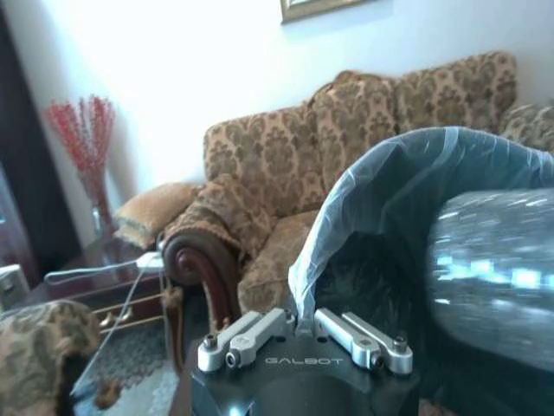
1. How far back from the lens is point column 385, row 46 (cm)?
The depth is 200.3 cm.
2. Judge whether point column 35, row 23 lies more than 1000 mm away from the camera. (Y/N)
Y
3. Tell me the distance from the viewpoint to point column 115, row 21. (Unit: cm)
I'd say 189.8 cm.
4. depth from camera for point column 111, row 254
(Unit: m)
The camera is 1.761 m from point column 111, row 254.
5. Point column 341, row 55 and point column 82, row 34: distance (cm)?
Looks like 179.3 cm.
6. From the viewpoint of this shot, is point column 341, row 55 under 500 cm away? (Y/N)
Y
